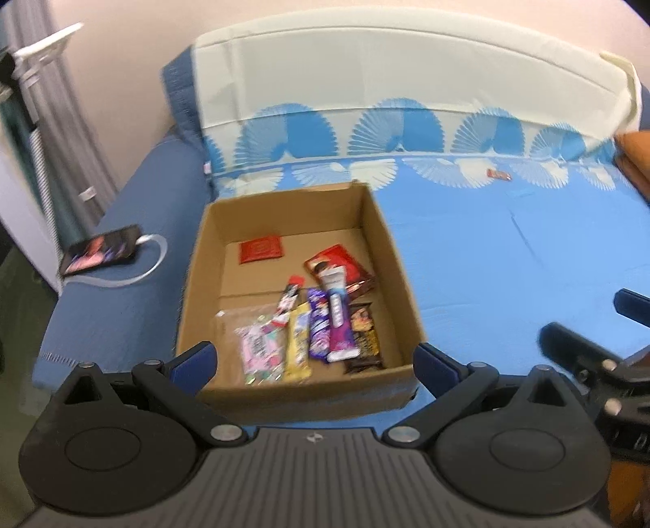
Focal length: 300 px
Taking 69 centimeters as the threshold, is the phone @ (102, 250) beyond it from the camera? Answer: Nope.
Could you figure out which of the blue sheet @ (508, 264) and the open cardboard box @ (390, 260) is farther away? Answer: The blue sheet.
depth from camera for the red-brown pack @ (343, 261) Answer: 51.5 centimeters.
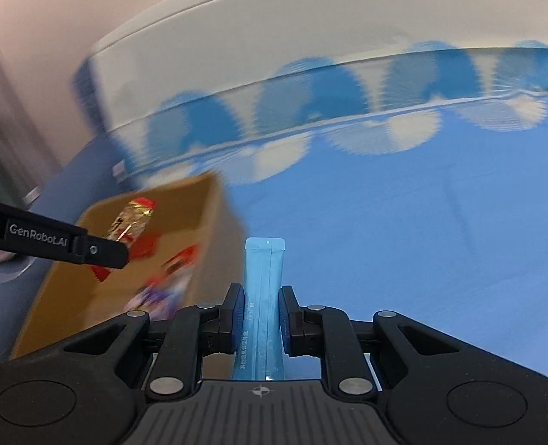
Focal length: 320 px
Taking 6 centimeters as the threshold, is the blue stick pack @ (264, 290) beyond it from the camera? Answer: Yep.
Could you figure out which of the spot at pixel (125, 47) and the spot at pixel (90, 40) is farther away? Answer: The spot at pixel (90, 40).
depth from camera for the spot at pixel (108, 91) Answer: 70.1 centimeters.
